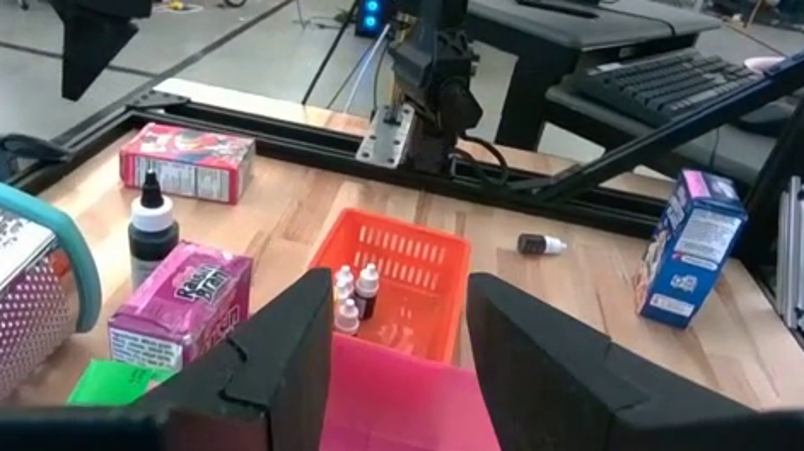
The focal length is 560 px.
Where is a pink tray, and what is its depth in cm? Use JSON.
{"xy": [408, 445], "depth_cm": 35.3}
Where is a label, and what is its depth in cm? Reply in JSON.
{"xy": [151, 352], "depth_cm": 24.5}
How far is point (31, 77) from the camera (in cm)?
288.5
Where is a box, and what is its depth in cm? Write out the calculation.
Position in the image: (700, 222)
Opposite edges: (658, 320), (721, 178)
Size in the image = √((721 − 658)² + (320 − 178)²) = 155 px
Real size ≈ 13.4 cm
Distance = focal length × real size ÷ size in the image = 560 × 13.4 ÷ 155 = 48.4 cm
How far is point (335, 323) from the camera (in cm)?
39.0
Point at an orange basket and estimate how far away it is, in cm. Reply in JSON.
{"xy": [420, 257], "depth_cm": 47.7}
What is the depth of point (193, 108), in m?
0.712
